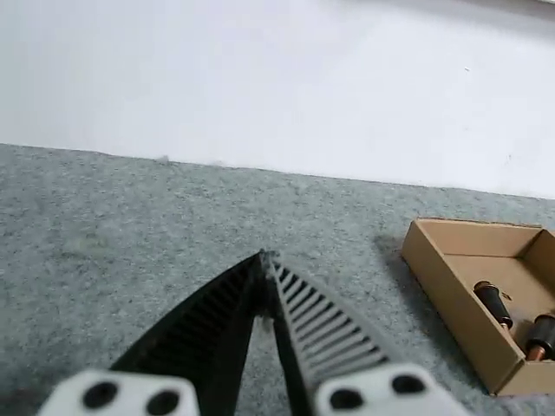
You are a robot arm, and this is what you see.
Judging by eye, the spot at pixel (16, 126) is 424mm from the camera.
The depth at the spot at pixel (462, 156) is 519mm.
The depth of the spot at pixel (164, 276) is 299mm.
